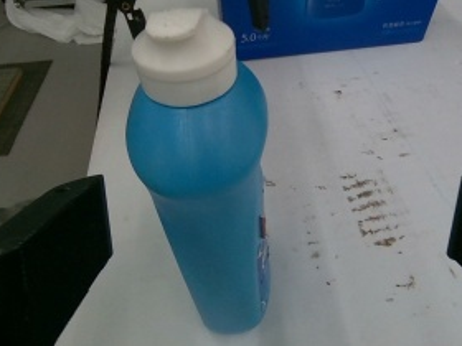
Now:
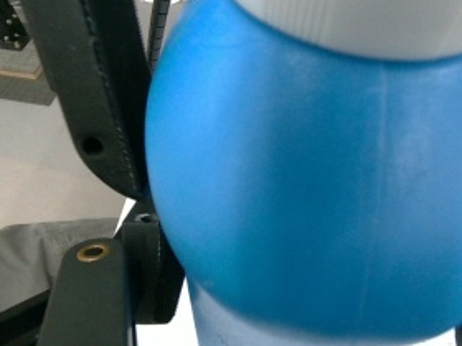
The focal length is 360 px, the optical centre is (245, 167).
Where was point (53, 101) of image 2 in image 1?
[11, 149]
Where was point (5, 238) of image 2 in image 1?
out of view
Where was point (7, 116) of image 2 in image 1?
out of view
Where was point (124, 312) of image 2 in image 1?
on the gripper
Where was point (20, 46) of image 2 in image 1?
out of view
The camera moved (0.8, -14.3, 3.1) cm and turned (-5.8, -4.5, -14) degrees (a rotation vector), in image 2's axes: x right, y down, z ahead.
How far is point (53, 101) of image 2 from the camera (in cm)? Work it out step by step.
In image 1: (11, 149)
Lens distortion: small
Corrected for the turn = (11, 149) rotated by (5.8, 4.5, 14) degrees = (61, 63)
Parallax in y = 63 - 101 = -38 px
Pixels from centre = 63 - 167 = -104 px
Depth = (focal length · move down - pixels from centre · move ahead) / parallax = (360 · (-14.3) - (-104) · 3.1) / (-38) = (-5148 - (-322.4)) / (-38) = -4825.6 / (-38) = 127.0 cm
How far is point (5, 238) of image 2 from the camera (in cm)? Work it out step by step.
In image 1: out of view, so can't triangulate
Depth ≈ 41.5 cm
